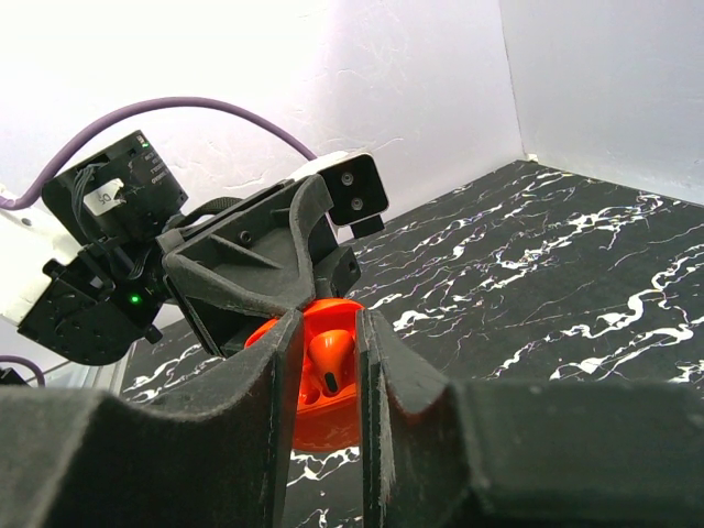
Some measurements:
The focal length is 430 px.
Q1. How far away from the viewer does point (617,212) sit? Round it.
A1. 52cm or so.

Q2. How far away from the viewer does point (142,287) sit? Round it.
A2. 29cm or so.

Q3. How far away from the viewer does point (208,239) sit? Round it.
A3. 21cm or so.

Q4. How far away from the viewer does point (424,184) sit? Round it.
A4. 75cm or so.

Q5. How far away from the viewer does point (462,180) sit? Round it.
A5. 75cm or so.

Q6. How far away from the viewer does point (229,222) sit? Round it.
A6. 21cm or so.

